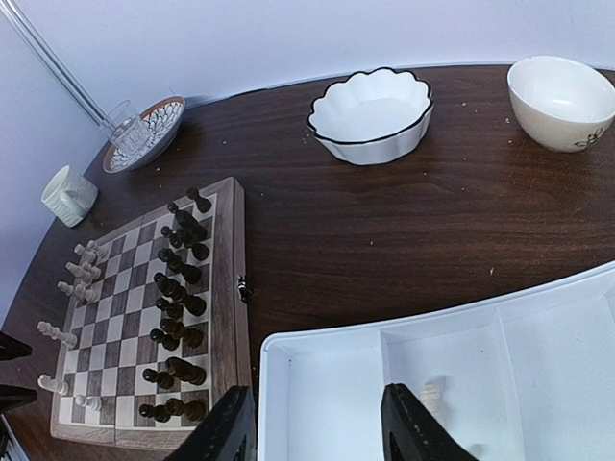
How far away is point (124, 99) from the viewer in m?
0.673

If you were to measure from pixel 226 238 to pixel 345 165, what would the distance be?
0.149m

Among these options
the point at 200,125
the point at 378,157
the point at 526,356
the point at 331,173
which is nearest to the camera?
the point at 526,356

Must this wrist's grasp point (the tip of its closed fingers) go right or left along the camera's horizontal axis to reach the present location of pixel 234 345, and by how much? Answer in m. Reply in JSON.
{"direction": "left", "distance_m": 0.064}

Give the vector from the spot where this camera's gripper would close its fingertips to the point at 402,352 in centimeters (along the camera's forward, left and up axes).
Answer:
(12.7, -6.3, -3.6)

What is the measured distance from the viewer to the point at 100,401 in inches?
9.99

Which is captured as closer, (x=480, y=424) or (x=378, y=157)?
(x=480, y=424)

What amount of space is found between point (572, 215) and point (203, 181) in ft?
1.428

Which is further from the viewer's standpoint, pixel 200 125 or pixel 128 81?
pixel 128 81

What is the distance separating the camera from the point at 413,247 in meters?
0.267

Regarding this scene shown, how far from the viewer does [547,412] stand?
0.153 meters

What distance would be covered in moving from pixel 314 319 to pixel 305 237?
0.085m

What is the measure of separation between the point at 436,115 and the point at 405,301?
0.228 meters

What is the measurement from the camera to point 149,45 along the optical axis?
525 mm

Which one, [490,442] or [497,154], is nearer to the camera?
[490,442]

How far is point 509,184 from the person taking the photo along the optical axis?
26.5cm

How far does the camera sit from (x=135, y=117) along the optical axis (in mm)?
525

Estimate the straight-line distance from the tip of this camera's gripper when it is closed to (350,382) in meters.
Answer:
0.142

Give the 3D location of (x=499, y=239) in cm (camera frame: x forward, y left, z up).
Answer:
(24.1, -15.5, -0.9)

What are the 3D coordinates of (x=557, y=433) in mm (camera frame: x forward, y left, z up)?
(142, -162, -135)

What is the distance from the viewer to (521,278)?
21.6 centimetres

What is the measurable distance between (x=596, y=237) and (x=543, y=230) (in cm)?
5.2

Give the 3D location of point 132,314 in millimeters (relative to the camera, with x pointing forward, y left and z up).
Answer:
(304, 192, -92)

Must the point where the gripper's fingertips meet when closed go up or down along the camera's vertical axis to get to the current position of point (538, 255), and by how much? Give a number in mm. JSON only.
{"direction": "up", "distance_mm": 32}

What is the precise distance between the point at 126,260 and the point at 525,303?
1.351 feet

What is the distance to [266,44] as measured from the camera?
482 millimetres

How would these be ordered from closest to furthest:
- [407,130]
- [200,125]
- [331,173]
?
1. [407,130]
2. [331,173]
3. [200,125]
